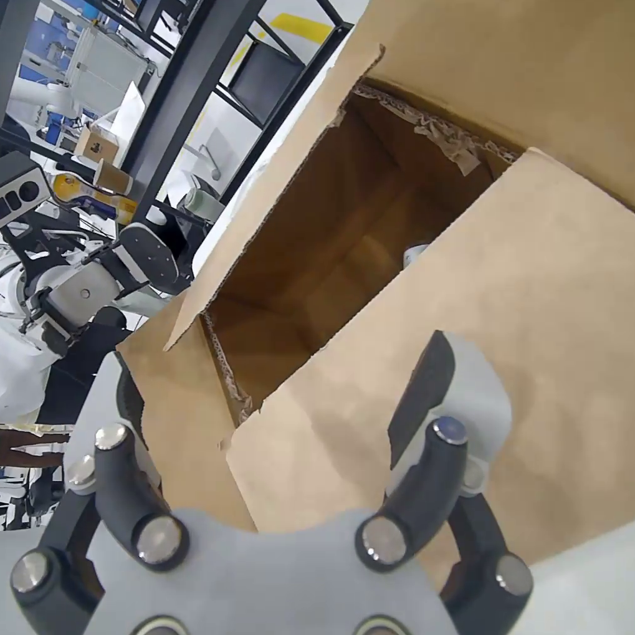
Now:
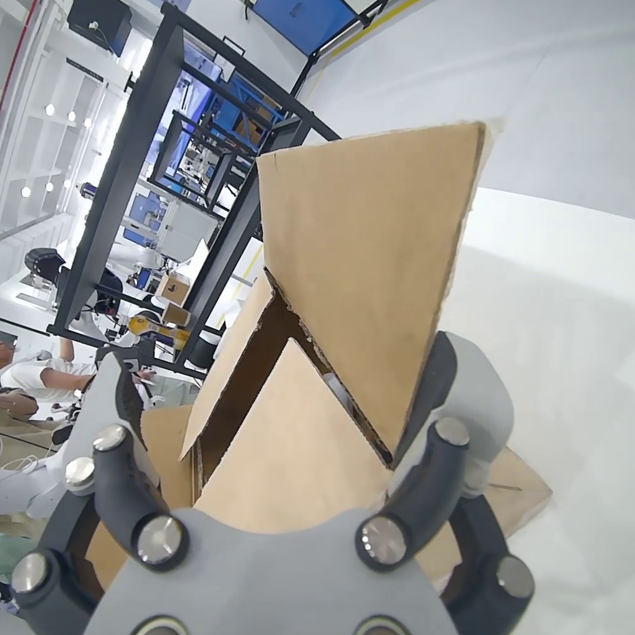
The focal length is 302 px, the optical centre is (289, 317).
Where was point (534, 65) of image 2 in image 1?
out of view
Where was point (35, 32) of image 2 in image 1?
out of view
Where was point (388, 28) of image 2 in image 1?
out of view
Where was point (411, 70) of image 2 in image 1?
out of view
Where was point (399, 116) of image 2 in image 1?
out of view
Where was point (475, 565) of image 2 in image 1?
on the gripper
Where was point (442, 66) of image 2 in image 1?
out of view
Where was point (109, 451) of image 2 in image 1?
on the gripper
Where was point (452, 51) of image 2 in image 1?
out of view
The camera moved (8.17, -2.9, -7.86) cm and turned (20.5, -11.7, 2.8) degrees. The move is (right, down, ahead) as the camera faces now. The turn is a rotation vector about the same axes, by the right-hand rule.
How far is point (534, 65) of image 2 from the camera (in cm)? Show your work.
Match in image 1: out of view, so can't triangulate
Estimated depth ≈ 100.4 cm
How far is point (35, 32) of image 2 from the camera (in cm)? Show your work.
Match in image 1: out of view, so can't triangulate
Estimated depth ≈ 324.5 cm
